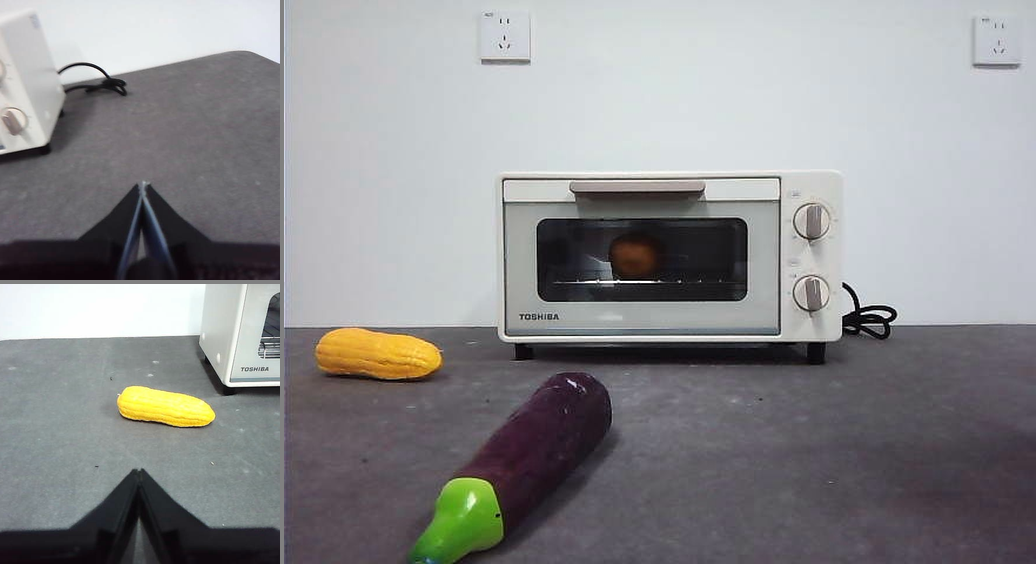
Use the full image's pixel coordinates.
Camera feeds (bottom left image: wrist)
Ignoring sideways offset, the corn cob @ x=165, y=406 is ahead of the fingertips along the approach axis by 23.3 centimeters.
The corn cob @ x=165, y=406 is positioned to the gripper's right.
